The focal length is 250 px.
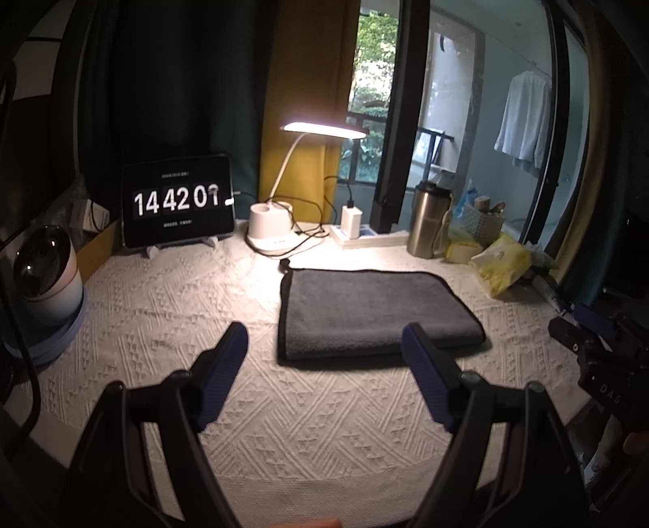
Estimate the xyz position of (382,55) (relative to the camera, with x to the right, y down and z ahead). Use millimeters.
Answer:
(588, -2036, 1755)

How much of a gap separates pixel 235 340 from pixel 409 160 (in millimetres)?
696

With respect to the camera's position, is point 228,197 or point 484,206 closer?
point 228,197

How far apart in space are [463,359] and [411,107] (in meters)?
0.625

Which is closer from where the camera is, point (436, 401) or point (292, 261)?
point (436, 401)

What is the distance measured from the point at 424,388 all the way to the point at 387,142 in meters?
0.704

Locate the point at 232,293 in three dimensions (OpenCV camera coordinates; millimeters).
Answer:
(-139, 48, 364)

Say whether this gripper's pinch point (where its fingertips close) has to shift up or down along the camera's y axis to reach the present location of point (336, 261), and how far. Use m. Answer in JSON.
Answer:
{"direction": "up", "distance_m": 0.037}

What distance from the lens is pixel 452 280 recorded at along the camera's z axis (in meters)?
0.469

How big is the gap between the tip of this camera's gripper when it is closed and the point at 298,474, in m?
0.157

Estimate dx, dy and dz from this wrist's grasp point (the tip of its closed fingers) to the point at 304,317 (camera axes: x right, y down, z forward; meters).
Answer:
(-0.023, 0.037, 0.194)

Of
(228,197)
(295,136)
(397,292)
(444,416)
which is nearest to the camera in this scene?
(444,416)

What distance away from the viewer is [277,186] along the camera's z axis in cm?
51.0

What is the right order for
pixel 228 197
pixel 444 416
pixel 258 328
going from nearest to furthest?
pixel 444 416, pixel 258 328, pixel 228 197

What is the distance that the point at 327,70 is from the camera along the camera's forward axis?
383 mm

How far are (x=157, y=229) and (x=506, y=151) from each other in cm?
218.7

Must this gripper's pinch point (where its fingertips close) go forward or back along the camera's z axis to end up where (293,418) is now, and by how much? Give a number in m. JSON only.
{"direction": "forward", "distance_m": 0.082}

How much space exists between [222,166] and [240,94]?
0.535 ft

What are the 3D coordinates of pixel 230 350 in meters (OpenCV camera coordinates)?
(-0.037, 0.035, 0.091)

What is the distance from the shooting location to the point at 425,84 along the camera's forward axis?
215.0 centimetres

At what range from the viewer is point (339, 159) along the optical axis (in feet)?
1.729

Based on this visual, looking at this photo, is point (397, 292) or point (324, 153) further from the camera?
point (324, 153)

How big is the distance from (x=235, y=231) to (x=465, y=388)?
0.514m

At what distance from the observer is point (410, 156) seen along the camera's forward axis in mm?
637

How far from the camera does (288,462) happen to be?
6.71 inches

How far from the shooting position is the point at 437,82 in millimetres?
1978

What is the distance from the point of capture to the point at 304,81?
0.391 meters
